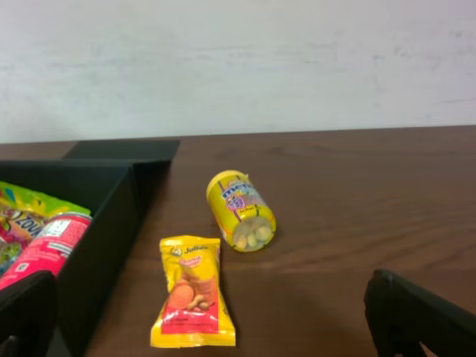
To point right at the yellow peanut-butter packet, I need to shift 11 mm to the left and 136 mm down.
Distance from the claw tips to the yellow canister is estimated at 219 mm.
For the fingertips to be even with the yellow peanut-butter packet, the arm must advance 108 mm.
